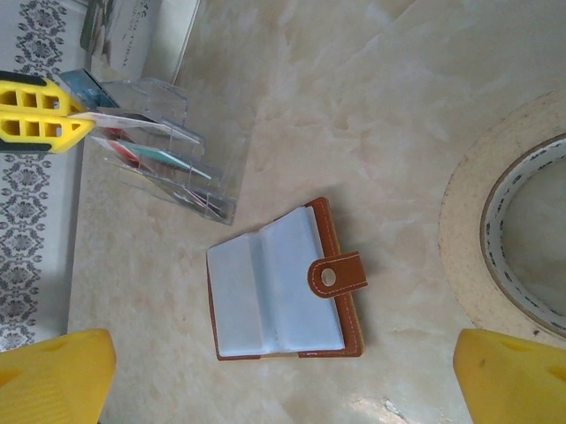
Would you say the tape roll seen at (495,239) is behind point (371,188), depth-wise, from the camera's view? no
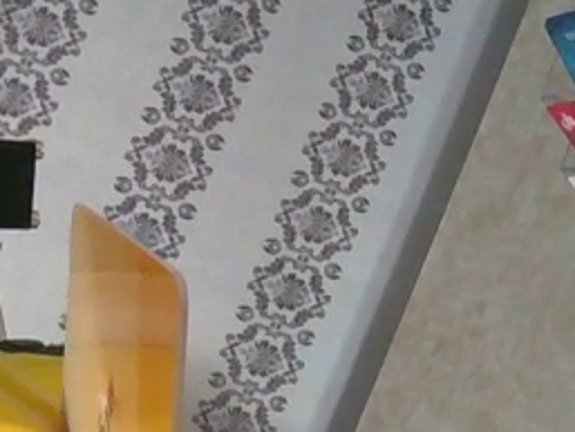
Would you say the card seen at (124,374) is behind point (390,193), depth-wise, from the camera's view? no
